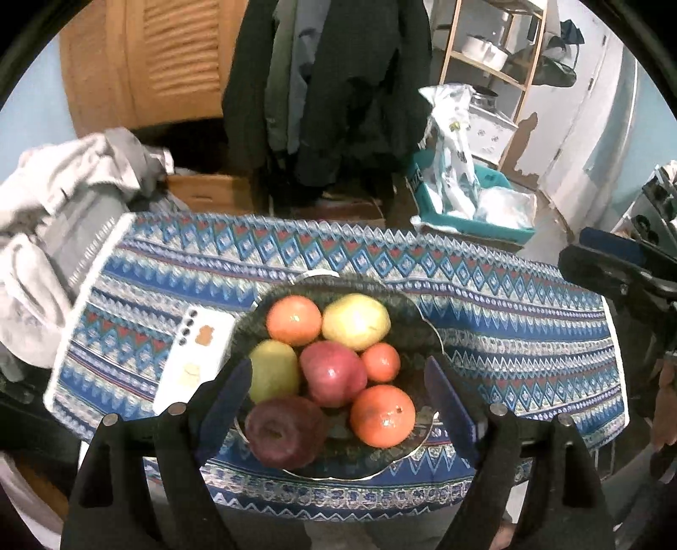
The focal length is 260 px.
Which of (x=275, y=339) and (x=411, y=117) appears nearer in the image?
(x=275, y=339)

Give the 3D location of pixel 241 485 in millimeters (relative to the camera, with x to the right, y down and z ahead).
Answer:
(-99, 209, 197)

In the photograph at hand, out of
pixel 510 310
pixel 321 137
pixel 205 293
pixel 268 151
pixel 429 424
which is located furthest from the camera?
pixel 268 151

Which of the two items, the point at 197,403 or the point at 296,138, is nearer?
the point at 197,403

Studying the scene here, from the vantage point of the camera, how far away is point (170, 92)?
438mm

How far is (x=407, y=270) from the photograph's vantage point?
380 mm

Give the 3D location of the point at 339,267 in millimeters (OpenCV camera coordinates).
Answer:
(4, -27, 382)

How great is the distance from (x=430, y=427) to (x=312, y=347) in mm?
146

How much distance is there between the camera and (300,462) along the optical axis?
167mm

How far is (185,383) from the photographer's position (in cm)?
25.9

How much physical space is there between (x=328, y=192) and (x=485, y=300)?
2.114ft

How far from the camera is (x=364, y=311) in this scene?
28.3 cm

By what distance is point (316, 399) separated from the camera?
0.240m

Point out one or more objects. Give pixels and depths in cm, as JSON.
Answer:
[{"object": "yellow pear", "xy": [356, 322], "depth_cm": 27.7}, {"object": "tablecloth", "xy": [507, 322], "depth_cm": 36.9}, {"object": "green pear", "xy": [273, 372], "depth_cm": 24.1}, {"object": "white phone", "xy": [196, 359], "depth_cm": 27.9}, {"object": "dark red apple", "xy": [283, 431], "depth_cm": 17.3}, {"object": "dark bowl", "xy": [417, 326], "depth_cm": 29.7}]

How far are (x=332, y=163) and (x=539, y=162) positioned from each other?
1758 millimetres

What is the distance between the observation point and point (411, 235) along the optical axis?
1.365 feet

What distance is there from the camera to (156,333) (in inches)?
11.53

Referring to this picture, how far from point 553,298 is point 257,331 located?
570mm
